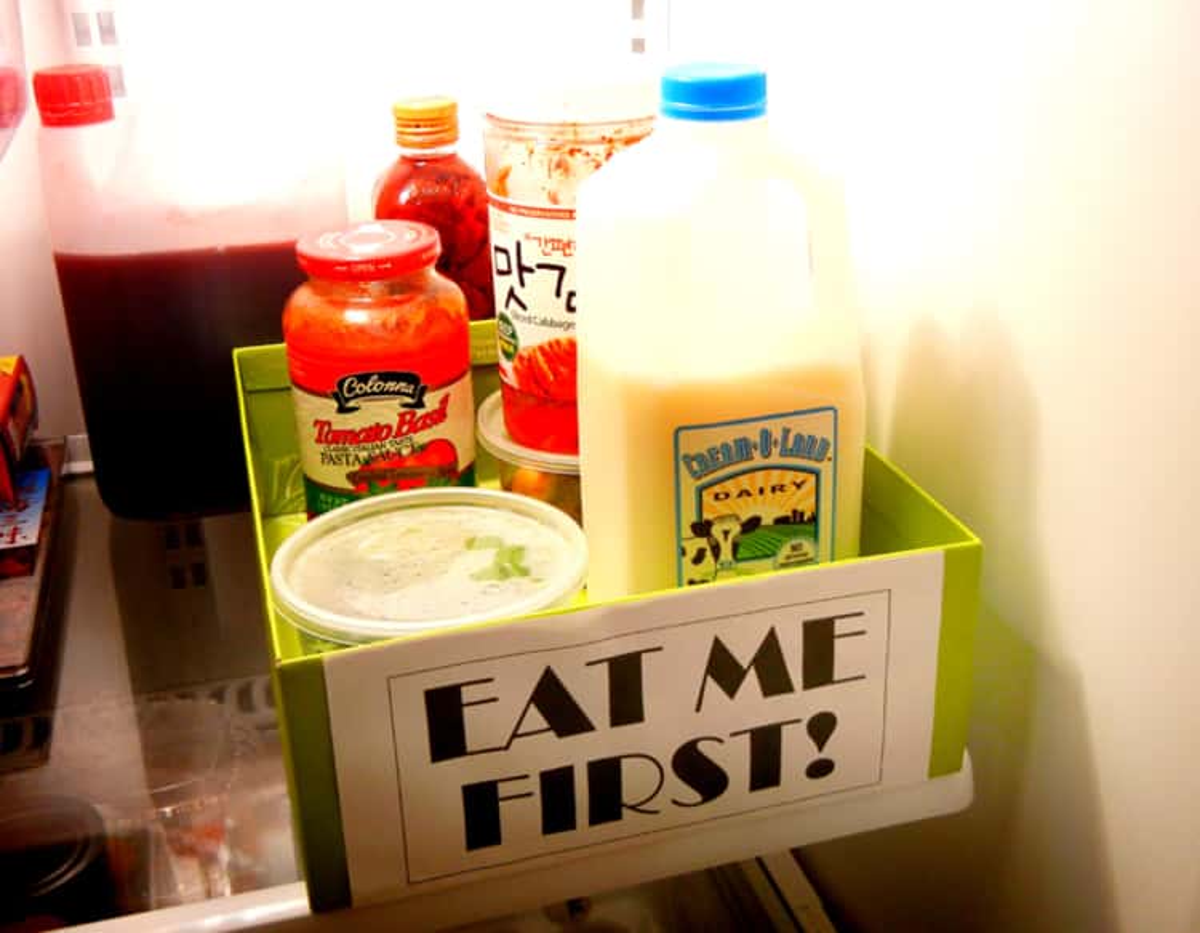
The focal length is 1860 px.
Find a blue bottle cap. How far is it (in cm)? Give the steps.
Position in the image: (714, 92)
Edge pixels: (663, 92), (765, 92)
Apparent size = 765 - 663 = 102 px
Actual size ~ 4.0 cm
Distance from the camera = focal length * actual size / apparent size = 1860 * 4.0 / 102 = 72.9 cm
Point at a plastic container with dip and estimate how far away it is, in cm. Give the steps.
Position in the image: (428, 565)
Edge pixels: (271, 581), (584, 546)
Apparent size = sqrt((584 - 271)**2 + (581 - 546)**2) = 315 px
Actual size ~ 13.5 cm
Distance from the camera = focal length * actual size / apparent size = 1860 * 13.5 / 315 = 79.7 cm
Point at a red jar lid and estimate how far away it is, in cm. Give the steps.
Position in the image: (370, 252)
Edge pixels: (298, 258), (440, 244)
Apparent size = sqrt((440 - 298)**2 + (258 - 244)**2) = 143 px
Actual size ~ 6.4 cm
Distance from the camera = focal length * actual size / apparent size = 1860 * 6.4 / 143 = 83.2 cm
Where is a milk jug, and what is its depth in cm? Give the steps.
Position in the image: (711, 352)
Edge pixels: (696, 64), (720, 578)
Apparent size = sqrt((720 - 696)**2 + (578 - 64)**2) = 515 px
Actual size ~ 21.1 cm
Distance from the camera = focal length * actual size / apparent size = 1860 * 21.1 / 515 = 76.2 cm
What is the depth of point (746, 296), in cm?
76.7
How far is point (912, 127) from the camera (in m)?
0.827
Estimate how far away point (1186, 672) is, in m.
0.706
